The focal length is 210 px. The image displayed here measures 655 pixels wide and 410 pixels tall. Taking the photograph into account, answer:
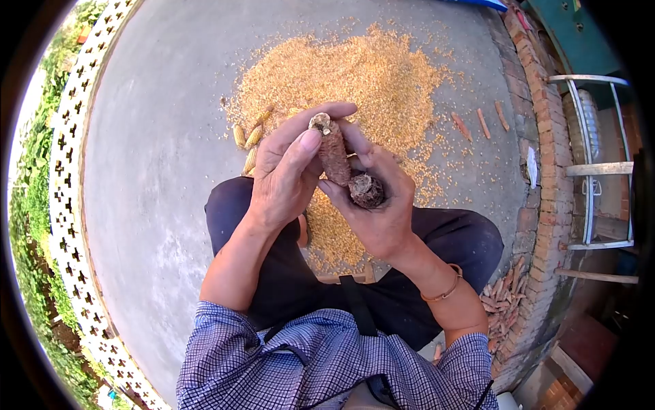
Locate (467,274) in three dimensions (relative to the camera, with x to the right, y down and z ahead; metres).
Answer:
(0.233, 0.121, 0.281)

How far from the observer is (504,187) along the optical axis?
0.669 metres

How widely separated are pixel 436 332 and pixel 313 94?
2.737 feet

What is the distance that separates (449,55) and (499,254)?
0.872 metres

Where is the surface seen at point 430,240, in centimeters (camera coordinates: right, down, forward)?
(19.9, 7.2, 36.8)

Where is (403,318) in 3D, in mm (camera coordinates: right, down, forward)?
(144, 221, 339)

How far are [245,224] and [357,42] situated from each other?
0.859 metres

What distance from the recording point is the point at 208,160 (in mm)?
798

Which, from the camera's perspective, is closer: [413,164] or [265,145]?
[265,145]

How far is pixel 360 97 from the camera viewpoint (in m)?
0.678

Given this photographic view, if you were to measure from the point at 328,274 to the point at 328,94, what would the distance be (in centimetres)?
68.7

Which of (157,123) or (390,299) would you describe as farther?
(157,123)

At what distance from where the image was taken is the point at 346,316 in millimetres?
351

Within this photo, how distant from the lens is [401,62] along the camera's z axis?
2.161ft

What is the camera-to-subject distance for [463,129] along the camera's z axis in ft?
2.193

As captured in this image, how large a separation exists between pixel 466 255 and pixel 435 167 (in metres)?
0.510

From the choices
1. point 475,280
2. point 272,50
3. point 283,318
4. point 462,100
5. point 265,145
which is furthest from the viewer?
point 272,50

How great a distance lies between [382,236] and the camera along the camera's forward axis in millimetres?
206

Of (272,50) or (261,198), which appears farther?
(272,50)

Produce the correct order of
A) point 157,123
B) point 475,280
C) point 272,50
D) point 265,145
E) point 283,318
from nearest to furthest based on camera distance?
point 265,145
point 475,280
point 283,318
point 272,50
point 157,123

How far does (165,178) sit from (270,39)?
0.860 metres

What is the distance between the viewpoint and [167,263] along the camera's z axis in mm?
891

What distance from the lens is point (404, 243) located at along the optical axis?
0.216 m
